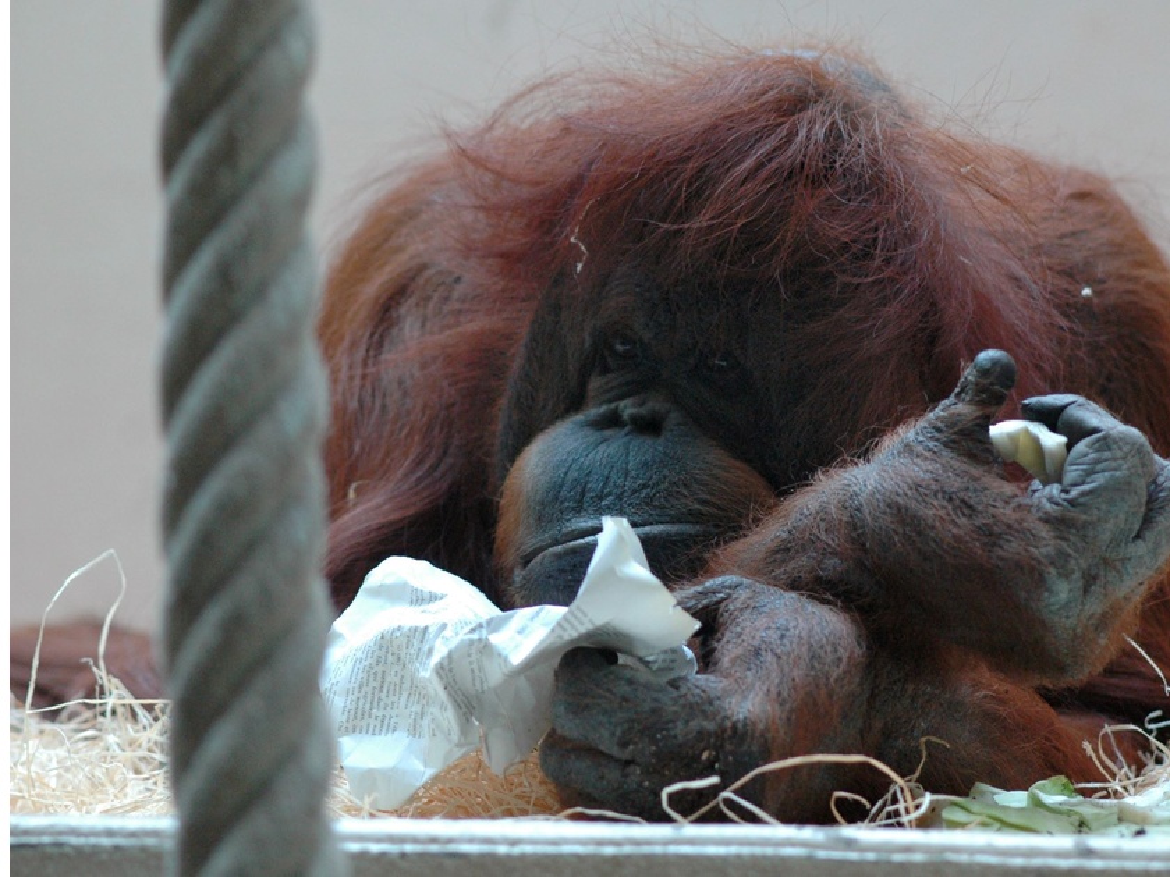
Operator: camera to the white paper scrap distance pls
Give it in metres. Number only.
Robot: 1.38
Operator: Measure the width of the white food piece at (1031, 447) from the image. Give it in metres. Number only.
Robot: 0.03
Operator: Need to know how long the white food piece at (1031, 447) is before moving on. Give it in metres. Number only.
Robot: 0.05
